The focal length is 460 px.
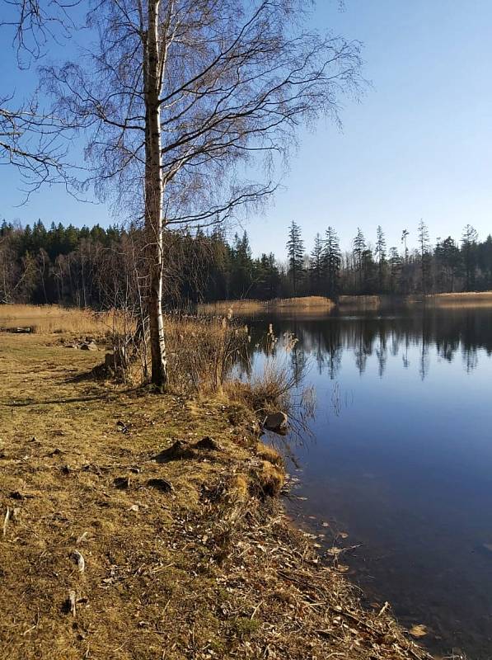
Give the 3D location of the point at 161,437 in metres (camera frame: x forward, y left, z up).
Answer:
(5.43, 1.00, -1.28)

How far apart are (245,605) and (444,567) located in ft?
7.64

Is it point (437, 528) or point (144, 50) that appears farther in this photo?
point (144, 50)

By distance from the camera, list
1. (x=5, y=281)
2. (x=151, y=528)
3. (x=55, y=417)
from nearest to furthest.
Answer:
(x=151, y=528)
(x=55, y=417)
(x=5, y=281)

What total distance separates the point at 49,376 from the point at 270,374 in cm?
439

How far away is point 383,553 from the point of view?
13.9 feet

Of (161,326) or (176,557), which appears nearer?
(176,557)

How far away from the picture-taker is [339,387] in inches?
471

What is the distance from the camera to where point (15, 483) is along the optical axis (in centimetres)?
355

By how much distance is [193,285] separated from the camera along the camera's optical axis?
9.01m

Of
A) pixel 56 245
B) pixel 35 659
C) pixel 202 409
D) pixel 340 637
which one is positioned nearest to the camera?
pixel 35 659

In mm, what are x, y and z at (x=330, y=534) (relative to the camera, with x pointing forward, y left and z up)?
(4531, -834, -2025)

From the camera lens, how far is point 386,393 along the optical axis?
443 inches

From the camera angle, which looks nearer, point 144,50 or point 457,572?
point 457,572

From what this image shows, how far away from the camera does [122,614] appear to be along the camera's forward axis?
94.8 inches

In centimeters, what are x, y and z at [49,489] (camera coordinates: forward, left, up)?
(359, 154, -125)

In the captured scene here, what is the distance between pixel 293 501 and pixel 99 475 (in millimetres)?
2338

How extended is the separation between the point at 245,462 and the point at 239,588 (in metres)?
2.24

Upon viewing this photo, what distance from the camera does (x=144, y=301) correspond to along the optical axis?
8555mm

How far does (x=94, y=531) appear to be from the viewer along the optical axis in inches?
122

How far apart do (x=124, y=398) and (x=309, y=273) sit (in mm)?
59919

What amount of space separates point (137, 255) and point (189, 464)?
3.98 m

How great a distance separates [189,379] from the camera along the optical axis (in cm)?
856
